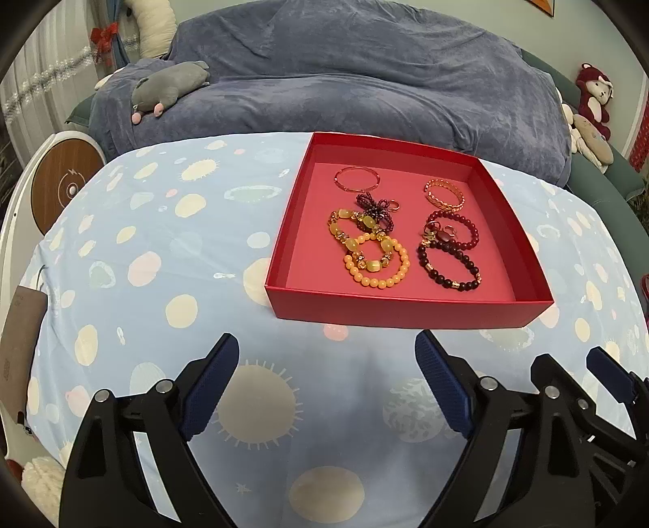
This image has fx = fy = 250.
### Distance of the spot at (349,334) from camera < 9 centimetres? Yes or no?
no

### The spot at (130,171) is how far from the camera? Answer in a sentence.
The spot at (130,171) appears at a camera distance of 35.9 centimetres.

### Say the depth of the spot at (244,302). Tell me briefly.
The spot at (244,302) is at a depth of 20.5 centimetres.

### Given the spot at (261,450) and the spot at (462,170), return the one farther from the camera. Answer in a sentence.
Seen from the camera, of the spot at (261,450) and the spot at (462,170) the further one is the spot at (462,170).

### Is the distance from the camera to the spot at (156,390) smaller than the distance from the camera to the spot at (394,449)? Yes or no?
yes

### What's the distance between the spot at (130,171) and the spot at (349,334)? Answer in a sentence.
The segment joining the spot at (130,171) and the spot at (349,334) has a length of 50.0 centimetres.

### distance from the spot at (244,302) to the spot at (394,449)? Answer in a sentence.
The distance of the spot at (244,302) from the spot at (394,449) is about 16.8 centimetres.

